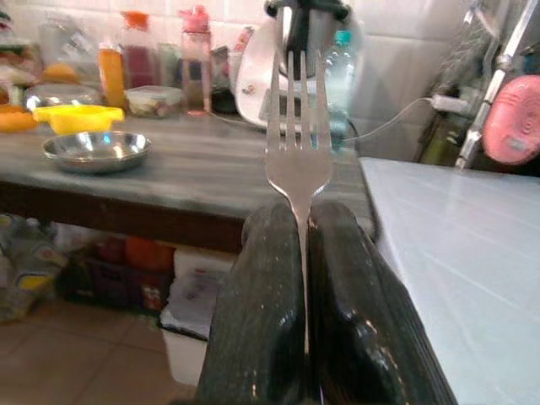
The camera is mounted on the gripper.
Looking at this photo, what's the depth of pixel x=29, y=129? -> approx. 0.659 m
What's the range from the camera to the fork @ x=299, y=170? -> approx. 0.113 m
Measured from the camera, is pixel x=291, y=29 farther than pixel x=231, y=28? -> nope
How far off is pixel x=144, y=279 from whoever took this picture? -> approx. 1.151 m
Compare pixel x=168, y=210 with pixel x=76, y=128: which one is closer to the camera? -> pixel x=168, y=210
